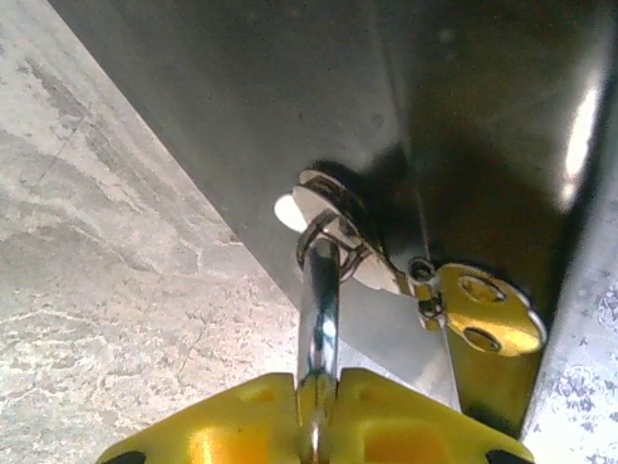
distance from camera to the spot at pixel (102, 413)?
The depth is 13.1 cm.

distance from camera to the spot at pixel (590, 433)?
The depth is 56.2 cm.

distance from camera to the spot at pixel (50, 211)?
The depth is 9.5 cm.

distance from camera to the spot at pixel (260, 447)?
The depth is 7.2 cm.

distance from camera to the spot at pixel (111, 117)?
The depth is 9.6 cm.

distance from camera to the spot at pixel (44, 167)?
The depth is 9.1 cm.

